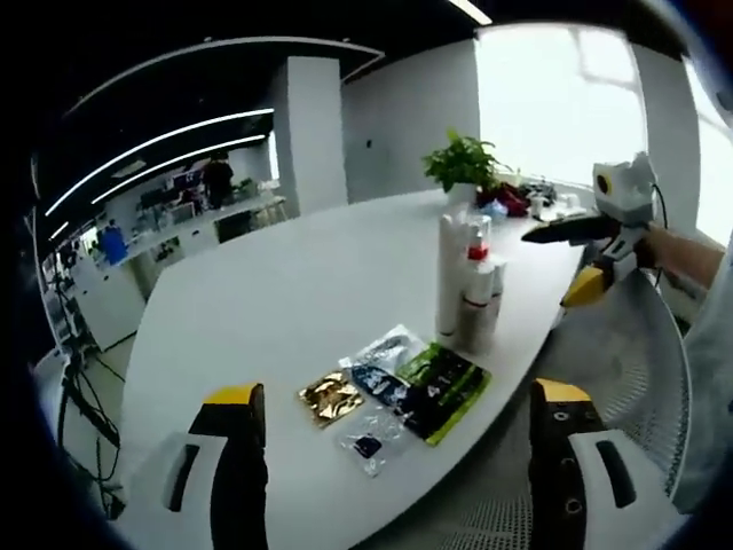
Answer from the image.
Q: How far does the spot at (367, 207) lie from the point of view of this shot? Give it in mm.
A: 1193 mm
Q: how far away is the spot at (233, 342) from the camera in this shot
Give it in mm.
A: 340 mm
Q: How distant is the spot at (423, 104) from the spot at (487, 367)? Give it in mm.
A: 2882 mm
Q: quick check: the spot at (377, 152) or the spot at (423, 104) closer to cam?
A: the spot at (423, 104)
